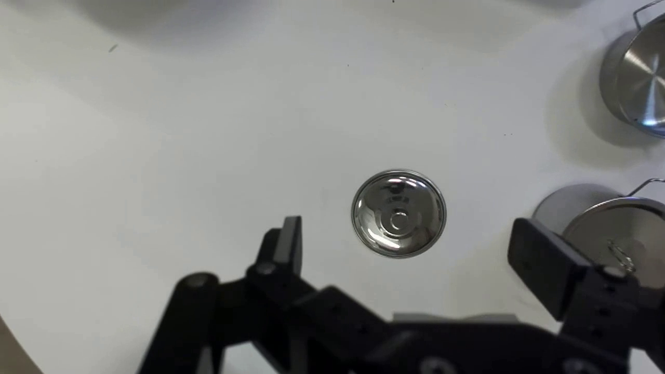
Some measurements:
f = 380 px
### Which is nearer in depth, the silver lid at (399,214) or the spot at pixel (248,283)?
spot at pixel (248,283)

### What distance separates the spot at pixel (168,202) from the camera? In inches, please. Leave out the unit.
16.6

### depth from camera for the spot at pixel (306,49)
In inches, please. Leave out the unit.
14.3

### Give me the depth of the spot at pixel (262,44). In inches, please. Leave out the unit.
14.5

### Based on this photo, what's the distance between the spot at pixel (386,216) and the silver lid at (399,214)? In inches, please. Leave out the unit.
0.5

